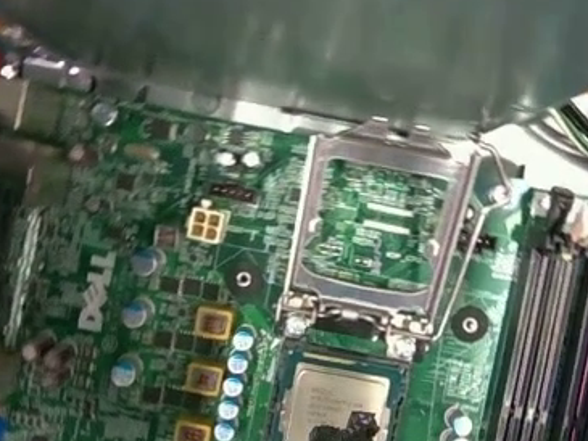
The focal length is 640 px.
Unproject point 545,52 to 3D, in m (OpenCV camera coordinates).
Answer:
(0.040, -0.026, 0.099)

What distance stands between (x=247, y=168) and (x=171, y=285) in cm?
4.5

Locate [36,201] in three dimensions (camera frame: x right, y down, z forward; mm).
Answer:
(-76, -5, 188)

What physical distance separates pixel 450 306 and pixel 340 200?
1.96 inches

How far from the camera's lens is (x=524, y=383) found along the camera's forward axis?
0.666 ft

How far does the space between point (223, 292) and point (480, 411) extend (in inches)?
3.65

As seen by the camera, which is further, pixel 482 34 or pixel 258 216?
pixel 258 216

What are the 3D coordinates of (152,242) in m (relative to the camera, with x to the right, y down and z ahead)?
(-0.046, 0.007, 0.209)

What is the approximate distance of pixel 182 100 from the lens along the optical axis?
21.5 cm

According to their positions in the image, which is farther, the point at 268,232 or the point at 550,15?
the point at 268,232

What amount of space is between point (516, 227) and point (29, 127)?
155 mm

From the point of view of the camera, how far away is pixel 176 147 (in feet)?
0.69

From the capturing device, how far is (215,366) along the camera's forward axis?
0.20 m

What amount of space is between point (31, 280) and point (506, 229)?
156mm

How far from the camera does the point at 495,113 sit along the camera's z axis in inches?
6.02

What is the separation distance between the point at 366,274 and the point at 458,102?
0.250 ft

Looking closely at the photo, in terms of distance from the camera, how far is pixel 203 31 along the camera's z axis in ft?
0.43

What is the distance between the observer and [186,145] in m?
0.21

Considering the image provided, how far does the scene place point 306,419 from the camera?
201mm

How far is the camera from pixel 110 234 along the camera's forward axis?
0.21 meters

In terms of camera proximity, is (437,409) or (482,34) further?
(437,409)
